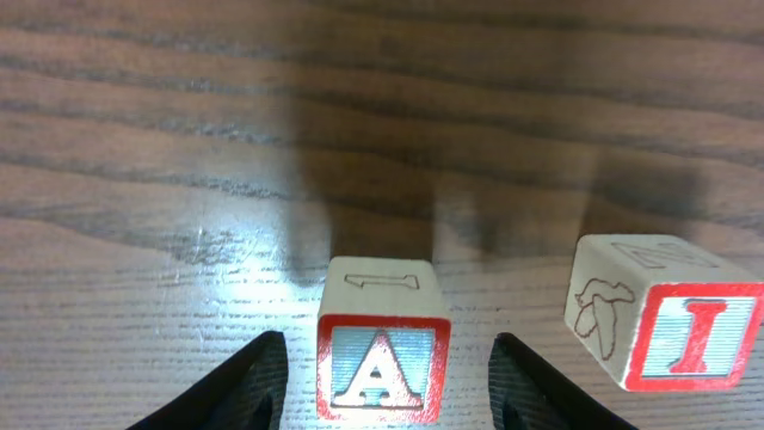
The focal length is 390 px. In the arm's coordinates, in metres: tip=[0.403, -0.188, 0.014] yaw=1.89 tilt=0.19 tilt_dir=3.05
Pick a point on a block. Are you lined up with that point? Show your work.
Block: at (382, 358)
Where the gripper would land: (381, 352)
Gap right in the image ≈ 0.000 m
Gap up in the image ≈ 0.005 m
Image right, in the arm's axes = (cos(yaw), sin(yaw)) = (cos(1.89), sin(1.89)) = (-0.314, 0.949)
Image up, in the arm's axes = (-sin(yaw), cos(yaw)) = (-0.949, -0.314)
Move = gap right * image right + gap up * image up = 0.000 * (-0.314, 0.949) + 0.005 * (-0.949, -0.314) = (-0.005, -0.002) m
Target = tip + move = (0.403, -0.188) + (-0.005, -0.002) = (0.398, -0.190) m
Length of the move = sqrt((-0.005)^2 + (-0.002)^2) = 0.005 m
Lined up (within 0.02 m)? 0.005 < 0.02, so yes
